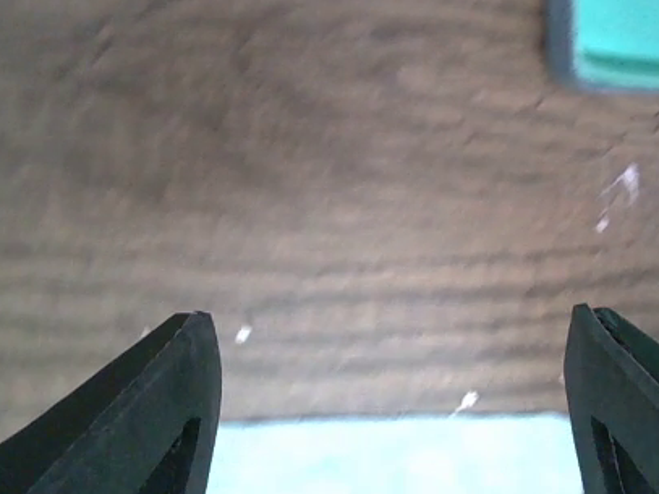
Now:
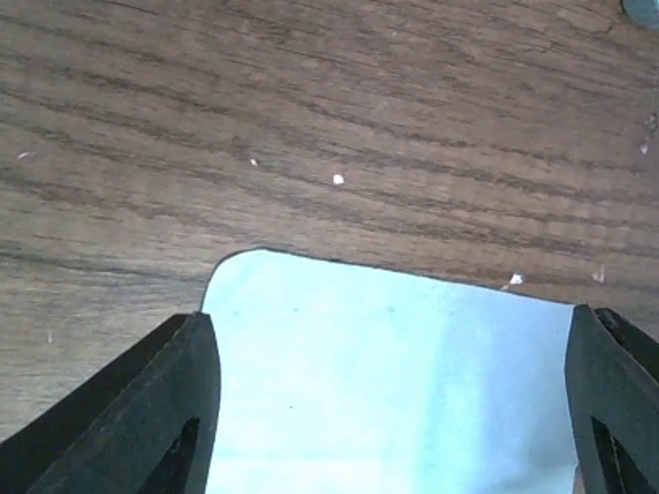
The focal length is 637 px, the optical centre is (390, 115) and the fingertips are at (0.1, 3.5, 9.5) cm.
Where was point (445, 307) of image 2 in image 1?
[393, 445]
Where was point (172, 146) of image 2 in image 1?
[50, 340]
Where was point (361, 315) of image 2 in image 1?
[294, 473]
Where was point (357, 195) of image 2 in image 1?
[267, 347]
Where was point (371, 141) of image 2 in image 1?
[274, 287]
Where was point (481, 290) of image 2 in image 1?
[432, 420]
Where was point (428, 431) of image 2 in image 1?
out of view
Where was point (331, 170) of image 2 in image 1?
[233, 327]
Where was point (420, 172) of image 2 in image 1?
[336, 307]
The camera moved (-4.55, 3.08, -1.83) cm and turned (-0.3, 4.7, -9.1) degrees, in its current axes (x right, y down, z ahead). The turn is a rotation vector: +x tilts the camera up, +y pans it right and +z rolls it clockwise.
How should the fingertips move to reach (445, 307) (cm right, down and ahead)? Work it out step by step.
In image 1: (393, 445)
Lens distortion: small
Without the rotation = (393, 445) rotated by (0.3, -4.7, 9.1) degrees = (289, 435)
Disparity in x = 289 − 445 = -156 px
Pixels from centre = 289 − 390 = -101 px
Depth = (focal length × move right − pixels from centre × move ahead) / disparity = (637 × (-4.55) − (-101) × (-1.83)) / (-156) = (-2898.35 − 184.83) / (-156) = -3083.18 / (-156) = 19.8 cm
Right of the camera = (x − centre x) × depth / focal length = (445 − 390) × 19.8 / 637 = 1.7 cm
Down from the camera = (y − centre y) × depth / focal length = (307 − 115) × 19.8 / 637 = 6.0 cm
From the fingertips = (right, down, depth) − fingertips = (1.7, 6.0, 19.8) − (0.1, 3.5, 9.5) = (1.6, 2.5, 10.3) cm
Between the fingers? no
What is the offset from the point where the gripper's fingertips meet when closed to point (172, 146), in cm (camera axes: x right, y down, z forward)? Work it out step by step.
In image 1: (50, 340)
Lens distortion: small
Without the rotation = (50, 340) rotated by (0.3, -4.7, 9.1) degrees = (-53, 284)
Disparity in x = -53 − 172 = -225 px
Pixels from centre = -53 − 390 = -443 px
Depth = (focal length × move right − pixels from centre × move ahead) / disparity = (637 × (-4.55) − (-443) × (-1.83)) / (-225) = (-2898.35 − 810.69) / (-225) = -3709.04 / (-225) = 16.5 cm
Right of the camera = (x − centre x) × depth / focal length = (172 − 390) × 16.5 / 637 = -5.6 cm
Down from the camera = (y − centre y) × depth / focal length = (146 − 115) × 16.5 / 637 = 0.8 cm
From the fingertips = (right, down, depth) − fingertips = (-5.6, 0.8, 16.5) − (0.1, 3.5, 9.5) = (-5.7, -2.7, 7.0) cm
Between the fingers? no
